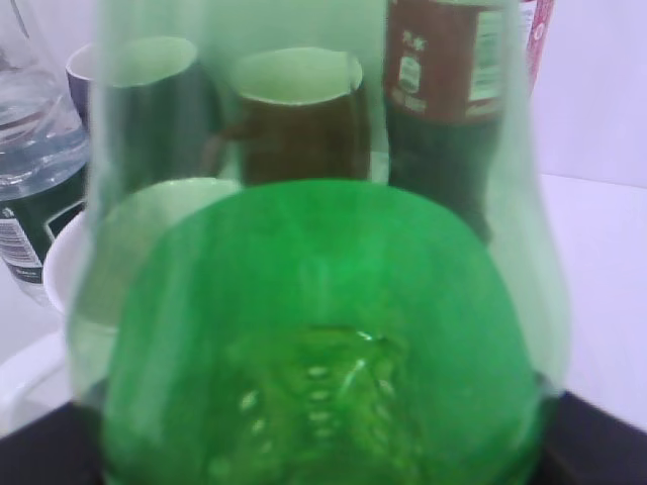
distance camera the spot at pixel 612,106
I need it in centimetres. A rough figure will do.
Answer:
Maybe 35cm.
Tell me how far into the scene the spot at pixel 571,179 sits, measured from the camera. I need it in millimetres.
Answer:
About 384mm.
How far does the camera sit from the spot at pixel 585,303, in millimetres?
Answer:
The depth is 295mm.
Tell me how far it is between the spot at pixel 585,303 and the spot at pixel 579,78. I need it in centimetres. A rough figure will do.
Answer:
I get 16cm.
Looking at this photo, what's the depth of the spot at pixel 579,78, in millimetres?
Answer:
342mm or so.
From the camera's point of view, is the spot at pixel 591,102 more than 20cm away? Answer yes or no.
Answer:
Yes.
